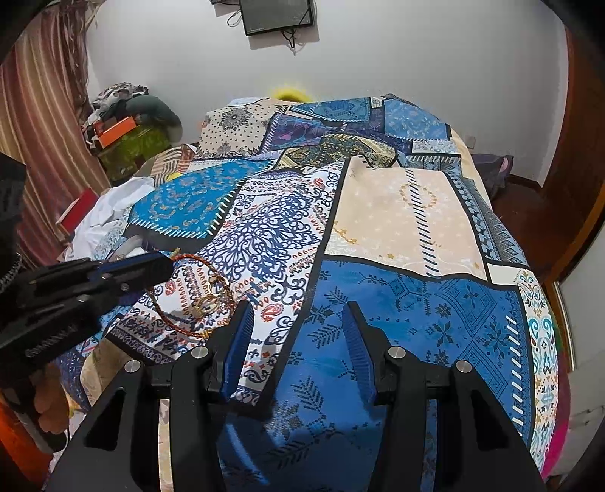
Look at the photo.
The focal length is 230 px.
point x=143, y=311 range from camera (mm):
182
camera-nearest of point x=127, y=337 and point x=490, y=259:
point x=127, y=337
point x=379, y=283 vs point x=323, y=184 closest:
point x=379, y=283
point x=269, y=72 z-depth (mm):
1137
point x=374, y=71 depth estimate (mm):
1015
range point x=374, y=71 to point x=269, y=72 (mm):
642
